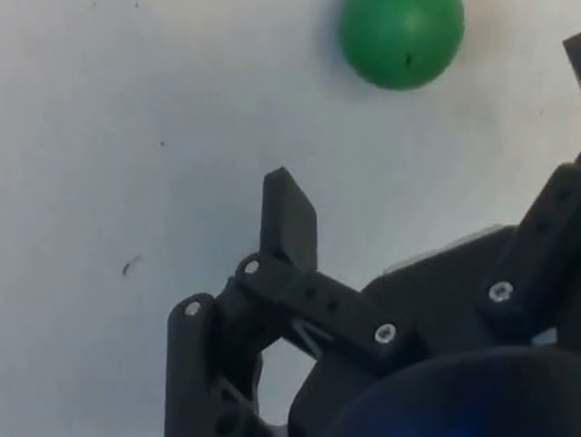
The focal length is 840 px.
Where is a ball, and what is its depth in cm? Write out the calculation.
Location: (402, 24)
Opposite edges: (337, 22), (463, 22)
Apparent size = 463 − 337 = 126 px
Actual size ≈ 4.3 cm
Depth = focal length × actual size ÷ apparent size = 840 × 4.3 ÷ 126 = 28.7 cm
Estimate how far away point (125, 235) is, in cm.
38.4
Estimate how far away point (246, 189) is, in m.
0.367
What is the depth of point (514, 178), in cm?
36.3
